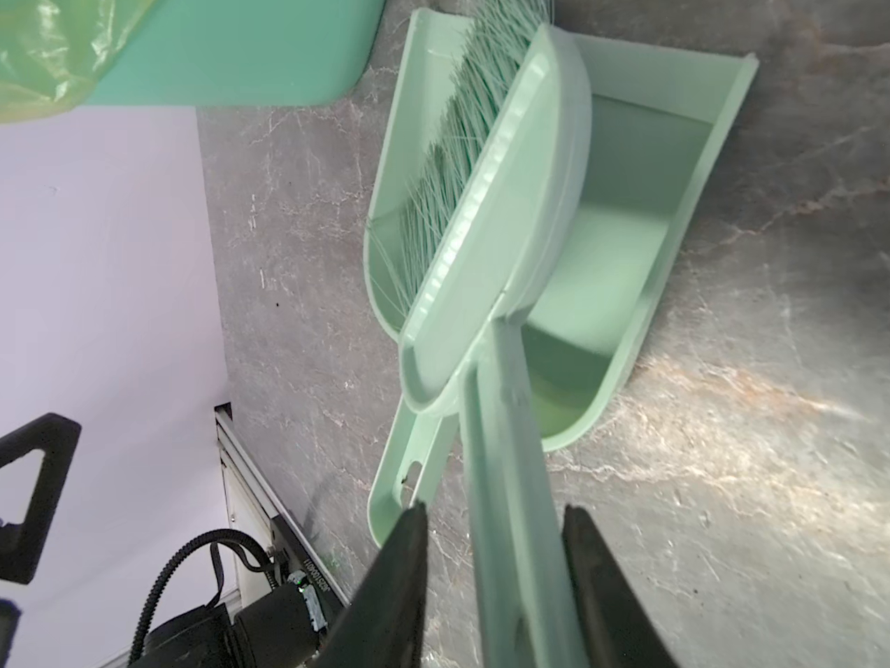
(1) Which way is the brush handle near x=524, y=591 from the fingertips, left or right, and how far (metres)?
Solution: right: 0.006 m
(2) To center the gripper on the pale green dustpan near x=669, y=96, go left or right?
(a) right
(b) left
Solution: a
(3) I want to know how far the brush handle near x=524, y=591 is from the camera.
(a) 0.076 m
(b) 0.036 m
Solution: a
(4) Please report the up or down distance, in the wrist camera image, between the gripper's pointing line and the pale green dustpan near x=669, y=96.
(a) down: 0.067 m
(b) up: 0.067 m
Solution: b
(5) Determine if the end effector, advanced 0.19 m along its pointing direction, would still be short of the pale green dustpan near x=669, y=96.
(a) No
(b) Yes
Solution: a
